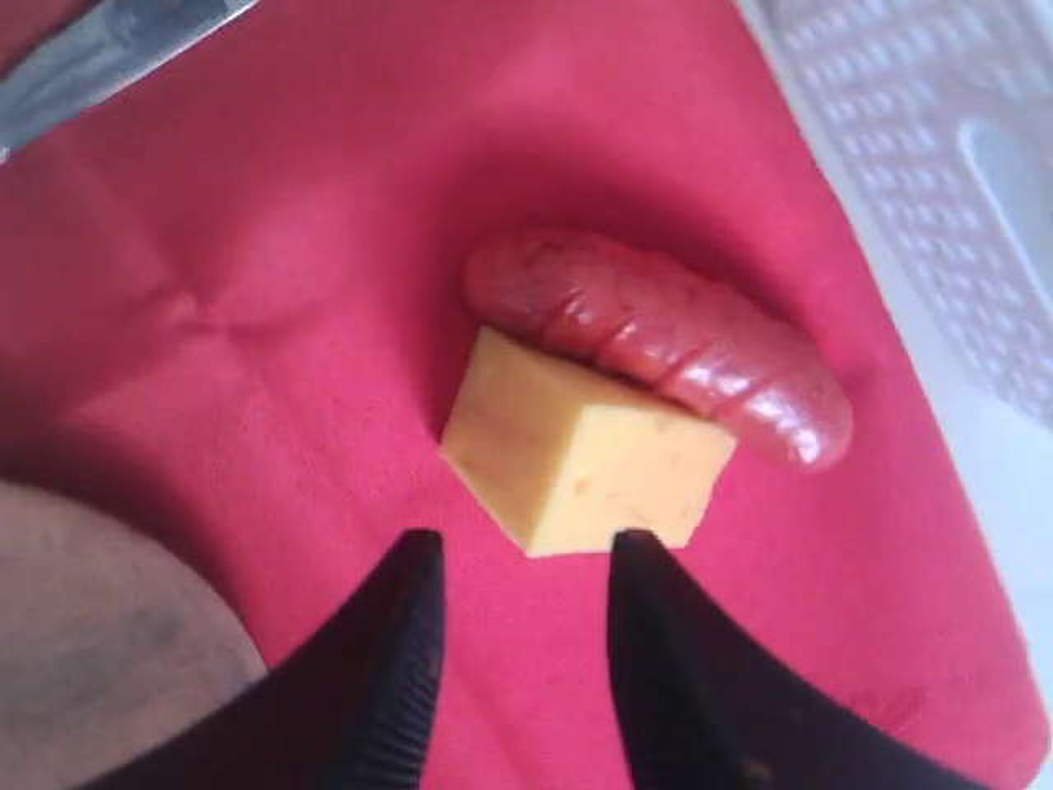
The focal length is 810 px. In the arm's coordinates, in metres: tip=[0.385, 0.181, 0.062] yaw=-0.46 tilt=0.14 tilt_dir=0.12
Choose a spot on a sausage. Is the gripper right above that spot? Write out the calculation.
Sausage: pixel (601, 303)
Going straight down, the gripper lands at: (500, 458)
Gap right in the image ≈ 0.021 m
Gap up in the image ≈ 0.032 m
Image right, in the arm's axes = (cos(yaw), sin(yaw)) = (cos(-0.46), sin(-0.46)) = (0.896, -0.444)
Image up, in the arm's axes = (-sin(yaw), cos(yaw)) = (0.444, 0.896)
Move = gap right × image right + gap up × image up = 0.021 × (0.896, -0.444) + 0.032 × (0.444, 0.896) = (0.033, 0.019) m
Target = tip + move = (0.385, 0.181) + (0.033, 0.019) = (0.418, 0.200) m
Distance to move = √(0.033² + 0.019²) = 0.038 m
Lined up (within 0.02 m)? 0.038 ≥ 0.02, so no
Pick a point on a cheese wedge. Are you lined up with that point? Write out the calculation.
Cheese wedge: pixel (571, 453)
Going straight down, the gripper lands at: (500, 458)
Gap right in the image ≈ 0.013 m
Gap up in the image ≈ 0.005 m
Image right, in the arm's axes = (cos(yaw), sin(yaw)) = (cos(-0.46), sin(-0.46)) = (0.896, -0.444)
Image up, in the arm's axes = (-sin(yaw), cos(yaw)) = (0.444, 0.896)
Move = gap right × image right + gap up × image up = 0.013 × (0.896, -0.444) + 0.005 × (0.444, 0.896) = (0.014, -0.001) m
Target = tip + move = (0.385, 0.181) + (0.014, -0.001) = (0.399, 0.180) m
Distance to move = √(0.014² + (-0.001)²) = 0.014 m
Lined up (within 0.02 m)? 0.014 < 0.02, so yes
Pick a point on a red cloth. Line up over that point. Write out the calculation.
Red cloth: pixel (236, 321)
Going straight down, the gripper lands at: (500, 458)
Gap right in the image ≈ -0.056 m
Gap up in the image ≈ 0.023 m
Image right, in the arm's axes = (cos(yaw), sin(yaw)) = (cos(-0.46), sin(-0.46)) = (0.896, -0.444)
Image up, in the arm's axes = (-sin(yaw), cos(yaw)) = (0.444, 0.896)
Move = gap right × image right + gap up × image up = -0.056 × (0.896, -0.444) + 0.023 × (0.444, 0.896) = (-0.040, 0.045) m
Target = tip + move = (0.385, 0.181) + (-0.040, 0.045) = (0.345, 0.226) m
Distance to move = √((-0.040)² + 0.045²) = 0.060 m
Lined up to begin with (within 0.02 m)? 0.060 ≥ 0.02, so no
